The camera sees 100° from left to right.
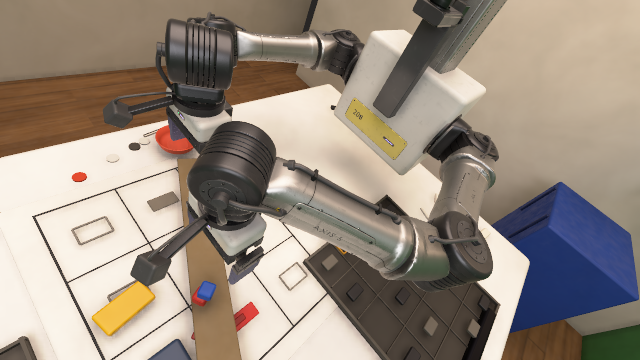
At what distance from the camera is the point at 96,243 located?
22.76 inches

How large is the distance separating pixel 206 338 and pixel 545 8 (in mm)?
2048

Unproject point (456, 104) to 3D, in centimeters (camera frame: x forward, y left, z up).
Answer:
(61.6, -31.0, 17.1)

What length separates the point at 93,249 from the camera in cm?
56.9

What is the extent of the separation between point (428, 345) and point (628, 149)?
5.306 ft

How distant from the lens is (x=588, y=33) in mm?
1351

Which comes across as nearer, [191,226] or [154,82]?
[191,226]

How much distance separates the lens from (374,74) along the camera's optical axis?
722 millimetres

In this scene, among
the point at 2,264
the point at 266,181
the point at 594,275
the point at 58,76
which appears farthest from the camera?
the point at 58,76

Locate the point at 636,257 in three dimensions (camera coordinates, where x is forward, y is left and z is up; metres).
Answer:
(1.546, -1.803, -0.442)

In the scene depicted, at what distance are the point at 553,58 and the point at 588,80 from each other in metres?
0.201

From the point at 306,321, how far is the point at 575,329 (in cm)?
234.7

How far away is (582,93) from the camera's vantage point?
4.738ft

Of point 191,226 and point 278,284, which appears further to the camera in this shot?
point 278,284

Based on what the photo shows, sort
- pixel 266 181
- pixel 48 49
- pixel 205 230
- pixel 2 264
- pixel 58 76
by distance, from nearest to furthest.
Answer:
pixel 266 181
pixel 205 230
pixel 2 264
pixel 48 49
pixel 58 76

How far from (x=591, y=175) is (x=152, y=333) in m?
2.152

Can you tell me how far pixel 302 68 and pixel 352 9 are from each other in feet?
2.474

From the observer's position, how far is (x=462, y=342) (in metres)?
0.718

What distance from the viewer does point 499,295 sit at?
88.0 cm

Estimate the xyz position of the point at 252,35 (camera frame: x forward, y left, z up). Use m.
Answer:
(0.632, 0.157, 0.336)

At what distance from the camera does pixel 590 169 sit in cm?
153.7

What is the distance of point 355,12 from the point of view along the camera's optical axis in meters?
2.119

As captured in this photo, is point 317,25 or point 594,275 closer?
point 594,275
